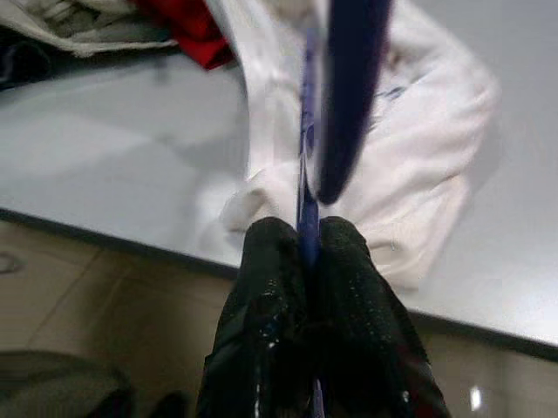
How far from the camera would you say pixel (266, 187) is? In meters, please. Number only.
0.178
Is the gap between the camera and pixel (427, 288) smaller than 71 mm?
no
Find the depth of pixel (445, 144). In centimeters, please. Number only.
19.9
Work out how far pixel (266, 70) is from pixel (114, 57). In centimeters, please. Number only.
19.1
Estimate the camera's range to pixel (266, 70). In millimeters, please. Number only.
223
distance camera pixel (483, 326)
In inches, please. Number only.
6.2
